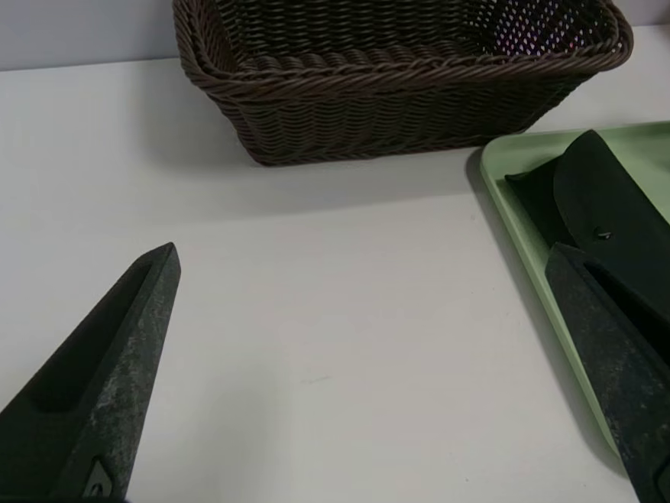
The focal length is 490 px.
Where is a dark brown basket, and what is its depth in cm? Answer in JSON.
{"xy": [341, 79], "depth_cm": 28.7}
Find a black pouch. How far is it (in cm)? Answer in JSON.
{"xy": [593, 212], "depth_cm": 32.0}
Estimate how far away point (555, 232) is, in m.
0.326
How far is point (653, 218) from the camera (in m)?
0.308
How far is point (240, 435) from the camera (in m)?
0.269
